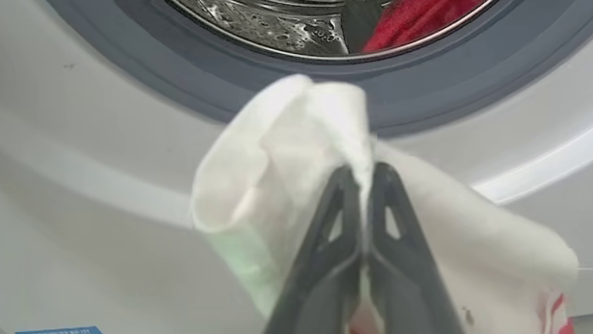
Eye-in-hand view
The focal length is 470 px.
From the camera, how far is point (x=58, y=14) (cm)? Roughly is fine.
26 cm from the camera.
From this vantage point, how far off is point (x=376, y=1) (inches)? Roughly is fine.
It's roughly 25 in from the lens.
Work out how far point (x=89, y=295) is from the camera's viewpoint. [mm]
It's roughly 403 mm from the lens.
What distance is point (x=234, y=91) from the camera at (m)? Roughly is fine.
I'd estimate 0.29 m.
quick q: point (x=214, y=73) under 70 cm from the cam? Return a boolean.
true
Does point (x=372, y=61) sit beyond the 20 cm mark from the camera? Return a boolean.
true
